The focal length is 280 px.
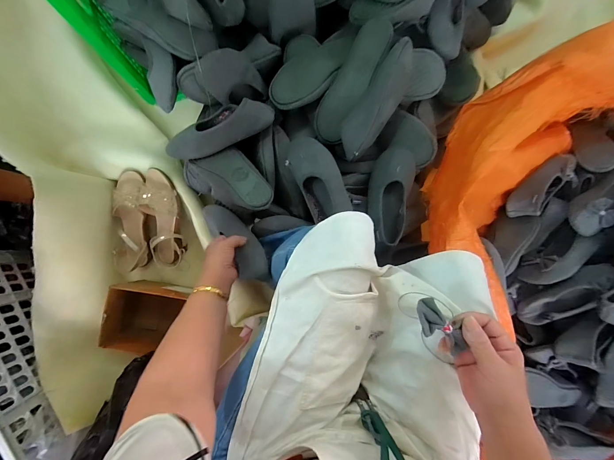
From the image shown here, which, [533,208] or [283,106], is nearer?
[283,106]

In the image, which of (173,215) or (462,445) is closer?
(462,445)

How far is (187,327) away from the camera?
15.22 inches

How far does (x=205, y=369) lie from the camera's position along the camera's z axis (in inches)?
14.13

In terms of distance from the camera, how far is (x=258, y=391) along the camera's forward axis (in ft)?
1.204

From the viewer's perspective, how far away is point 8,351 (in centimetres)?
58.4

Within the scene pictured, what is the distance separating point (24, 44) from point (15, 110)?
0.198 meters

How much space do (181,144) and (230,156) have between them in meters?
0.102

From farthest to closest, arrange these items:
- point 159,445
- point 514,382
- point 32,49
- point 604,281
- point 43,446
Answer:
point 32,49
point 604,281
point 43,446
point 514,382
point 159,445

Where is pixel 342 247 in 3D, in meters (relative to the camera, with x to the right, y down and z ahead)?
(0.048, 0.024, 0.382)

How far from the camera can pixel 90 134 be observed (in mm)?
732

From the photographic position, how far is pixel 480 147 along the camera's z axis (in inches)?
22.65

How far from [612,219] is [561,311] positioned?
0.260 meters

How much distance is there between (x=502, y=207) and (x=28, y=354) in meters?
1.214

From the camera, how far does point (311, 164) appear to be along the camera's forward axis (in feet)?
1.952

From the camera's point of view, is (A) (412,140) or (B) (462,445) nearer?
(B) (462,445)

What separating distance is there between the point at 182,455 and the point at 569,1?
152.1 cm

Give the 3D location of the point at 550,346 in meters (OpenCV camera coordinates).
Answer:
(0.631, 0.301, 0.731)

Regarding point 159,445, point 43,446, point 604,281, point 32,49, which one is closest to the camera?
point 159,445

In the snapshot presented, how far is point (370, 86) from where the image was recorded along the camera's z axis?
55.9 centimetres

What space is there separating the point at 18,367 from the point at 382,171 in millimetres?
878

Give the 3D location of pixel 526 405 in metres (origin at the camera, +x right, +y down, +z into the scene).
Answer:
(0.232, 0.186, 0.298)

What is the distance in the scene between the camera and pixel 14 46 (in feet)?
2.477
